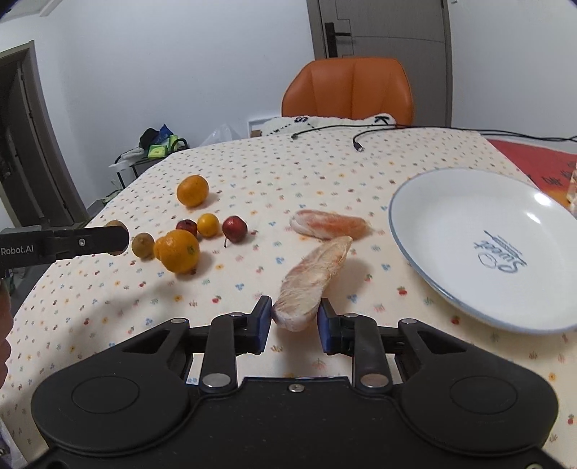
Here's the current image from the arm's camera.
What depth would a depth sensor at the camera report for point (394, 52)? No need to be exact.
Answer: 130 centimetres
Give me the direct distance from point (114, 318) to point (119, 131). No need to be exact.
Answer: 233 centimetres
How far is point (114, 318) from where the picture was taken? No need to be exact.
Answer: 20 centimetres
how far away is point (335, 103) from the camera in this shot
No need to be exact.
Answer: 88 centimetres
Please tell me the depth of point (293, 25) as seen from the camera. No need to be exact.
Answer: 128 centimetres
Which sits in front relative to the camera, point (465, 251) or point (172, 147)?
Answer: point (465, 251)
